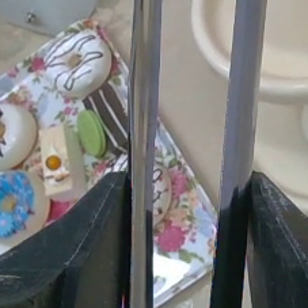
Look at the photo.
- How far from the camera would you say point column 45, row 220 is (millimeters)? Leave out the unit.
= 506
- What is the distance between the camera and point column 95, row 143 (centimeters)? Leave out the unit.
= 49.5
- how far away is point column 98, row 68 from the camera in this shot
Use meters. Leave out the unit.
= 0.520
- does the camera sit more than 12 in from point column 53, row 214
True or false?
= True.
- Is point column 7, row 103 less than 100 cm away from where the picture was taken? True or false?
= True.
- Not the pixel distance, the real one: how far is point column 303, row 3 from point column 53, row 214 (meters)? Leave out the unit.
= 0.303
